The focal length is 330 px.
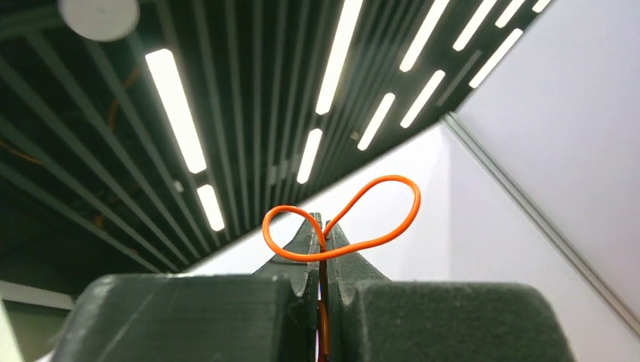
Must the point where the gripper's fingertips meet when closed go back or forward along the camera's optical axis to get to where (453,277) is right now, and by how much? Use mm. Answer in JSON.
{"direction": "forward", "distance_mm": 652}

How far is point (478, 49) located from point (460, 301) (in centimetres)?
460.5

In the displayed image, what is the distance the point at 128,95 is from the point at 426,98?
336.1cm

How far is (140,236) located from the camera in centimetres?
278.9

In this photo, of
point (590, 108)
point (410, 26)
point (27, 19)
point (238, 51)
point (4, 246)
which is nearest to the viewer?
point (590, 108)

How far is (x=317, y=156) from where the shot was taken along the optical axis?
3.662 metres

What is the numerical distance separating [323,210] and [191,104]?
1522 millimetres

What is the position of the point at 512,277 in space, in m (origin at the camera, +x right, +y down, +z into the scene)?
(0.476, 0.237, 0.826)

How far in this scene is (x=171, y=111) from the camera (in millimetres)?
1838

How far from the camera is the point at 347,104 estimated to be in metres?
3.124

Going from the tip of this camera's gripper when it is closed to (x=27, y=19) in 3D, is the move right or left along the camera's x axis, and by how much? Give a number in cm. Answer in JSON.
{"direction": "left", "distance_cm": 103.8}

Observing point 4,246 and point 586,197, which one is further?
point 4,246

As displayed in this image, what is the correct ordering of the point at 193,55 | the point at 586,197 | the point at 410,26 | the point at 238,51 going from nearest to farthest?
the point at 586,197
the point at 193,55
the point at 238,51
the point at 410,26

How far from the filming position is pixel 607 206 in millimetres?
747

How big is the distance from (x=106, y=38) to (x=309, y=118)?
1777 mm

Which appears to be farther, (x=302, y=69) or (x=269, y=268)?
(x=302, y=69)

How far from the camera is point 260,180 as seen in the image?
329.0 cm

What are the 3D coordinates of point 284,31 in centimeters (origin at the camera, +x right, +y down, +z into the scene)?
(-24.9, -91.6, 194.1)

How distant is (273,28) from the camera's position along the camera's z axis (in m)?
1.886

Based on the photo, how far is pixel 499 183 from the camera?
928 mm

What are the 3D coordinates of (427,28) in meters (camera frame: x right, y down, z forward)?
(0.882, -1.353, 2.804)

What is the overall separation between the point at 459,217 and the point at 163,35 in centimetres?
151.6

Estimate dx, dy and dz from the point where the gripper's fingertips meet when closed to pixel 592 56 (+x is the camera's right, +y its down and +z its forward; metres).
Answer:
(0.536, -0.274, 0.496)

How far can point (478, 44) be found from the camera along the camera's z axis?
12.607 feet

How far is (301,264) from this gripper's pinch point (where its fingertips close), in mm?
58

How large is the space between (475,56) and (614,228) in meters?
3.872

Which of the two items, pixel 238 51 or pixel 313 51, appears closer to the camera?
pixel 238 51
